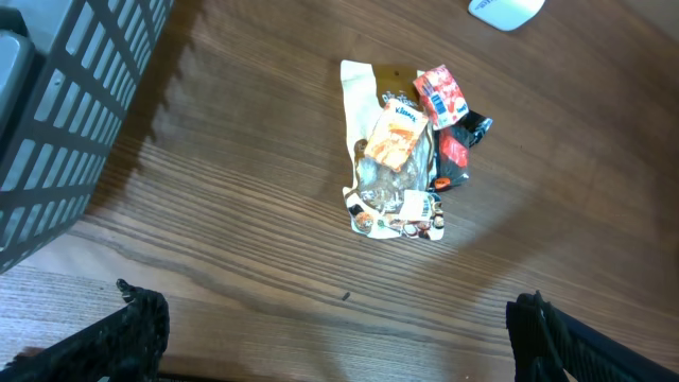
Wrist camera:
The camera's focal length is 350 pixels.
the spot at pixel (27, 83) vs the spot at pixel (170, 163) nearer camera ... the spot at pixel (27, 83)
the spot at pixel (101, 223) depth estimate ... 354 mm
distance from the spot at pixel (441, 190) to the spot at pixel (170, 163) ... 340 mm
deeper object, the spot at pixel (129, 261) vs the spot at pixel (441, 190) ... the spot at pixel (441, 190)
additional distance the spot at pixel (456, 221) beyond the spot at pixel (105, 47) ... 291 mm
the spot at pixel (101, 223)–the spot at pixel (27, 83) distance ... 249 mm
